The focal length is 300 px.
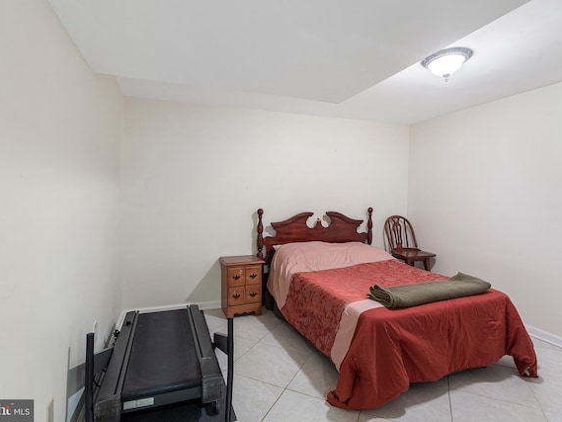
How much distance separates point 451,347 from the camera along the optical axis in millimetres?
2064

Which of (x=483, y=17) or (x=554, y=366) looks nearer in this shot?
(x=483, y=17)

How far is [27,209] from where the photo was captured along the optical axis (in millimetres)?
1083

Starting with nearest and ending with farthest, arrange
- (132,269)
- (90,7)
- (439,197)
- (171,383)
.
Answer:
1. (90,7)
2. (171,383)
3. (132,269)
4. (439,197)

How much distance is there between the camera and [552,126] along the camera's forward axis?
275 cm

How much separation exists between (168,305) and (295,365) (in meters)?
1.69

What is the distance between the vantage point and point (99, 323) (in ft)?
7.17

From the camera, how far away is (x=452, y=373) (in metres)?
2.26

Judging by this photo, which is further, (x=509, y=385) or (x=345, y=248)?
(x=345, y=248)

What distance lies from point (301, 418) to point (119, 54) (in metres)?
2.38

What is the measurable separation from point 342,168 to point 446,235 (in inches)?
62.6

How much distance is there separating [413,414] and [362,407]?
0.32 m

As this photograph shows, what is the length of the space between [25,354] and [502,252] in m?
3.90

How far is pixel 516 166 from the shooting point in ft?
9.95

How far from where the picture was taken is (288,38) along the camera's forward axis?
1479 mm

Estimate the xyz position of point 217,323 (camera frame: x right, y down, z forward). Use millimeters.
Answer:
(-665, 1186, 3122)

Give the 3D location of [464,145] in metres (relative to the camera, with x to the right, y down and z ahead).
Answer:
(2.20, -0.78, 3.55)

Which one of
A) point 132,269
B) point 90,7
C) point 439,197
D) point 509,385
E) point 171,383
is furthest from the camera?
point 439,197

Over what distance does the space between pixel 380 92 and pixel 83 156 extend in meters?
2.63

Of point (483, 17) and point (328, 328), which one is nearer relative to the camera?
point (483, 17)

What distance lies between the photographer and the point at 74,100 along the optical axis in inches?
61.9

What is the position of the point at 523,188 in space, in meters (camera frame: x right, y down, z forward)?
(2.44, -0.23, 2.97)

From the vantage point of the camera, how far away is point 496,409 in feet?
6.16
